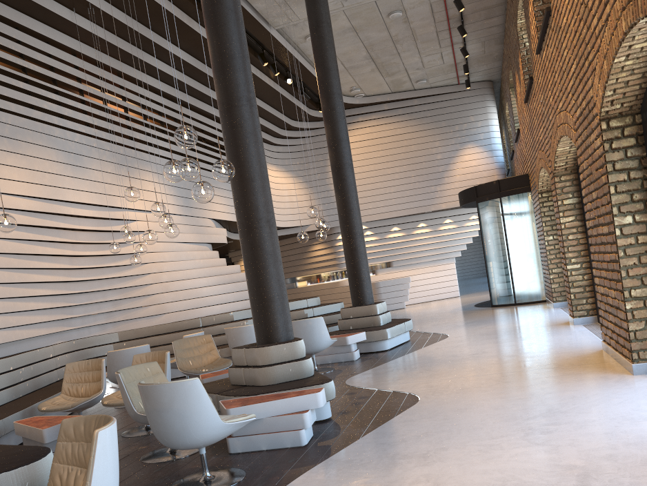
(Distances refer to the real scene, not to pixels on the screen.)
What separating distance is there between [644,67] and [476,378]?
310cm

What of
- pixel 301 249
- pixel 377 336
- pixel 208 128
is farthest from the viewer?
pixel 301 249

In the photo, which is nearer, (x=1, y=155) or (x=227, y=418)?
(x=227, y=418)

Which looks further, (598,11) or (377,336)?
(377,336)

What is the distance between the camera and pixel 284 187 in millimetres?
17847

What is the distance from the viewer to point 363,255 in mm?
10086

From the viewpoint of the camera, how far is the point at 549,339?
7860mm

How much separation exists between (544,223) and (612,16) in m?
7.65

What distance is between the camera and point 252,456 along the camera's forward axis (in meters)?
4.47

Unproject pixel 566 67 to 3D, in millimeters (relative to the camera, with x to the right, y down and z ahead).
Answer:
(2592, -1850, 6761)

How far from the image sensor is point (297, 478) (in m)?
3.79

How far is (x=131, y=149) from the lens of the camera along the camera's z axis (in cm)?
1046

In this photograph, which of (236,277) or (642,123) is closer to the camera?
(642,123)

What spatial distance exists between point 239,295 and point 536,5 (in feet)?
22.2

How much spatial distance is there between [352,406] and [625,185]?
309 cm

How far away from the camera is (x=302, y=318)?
1149 cm

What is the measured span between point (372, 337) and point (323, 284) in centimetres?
1023

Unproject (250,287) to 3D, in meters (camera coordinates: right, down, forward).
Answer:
(-0.71, 0.43, 5.85)

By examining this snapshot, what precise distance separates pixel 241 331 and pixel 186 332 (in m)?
2.15

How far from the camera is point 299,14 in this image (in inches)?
449

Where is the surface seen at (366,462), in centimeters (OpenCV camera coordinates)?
(29, 145, 390)

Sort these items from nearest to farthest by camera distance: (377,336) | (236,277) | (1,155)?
(1,155)
(377,336)
(236,277)

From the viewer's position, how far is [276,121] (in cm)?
1671
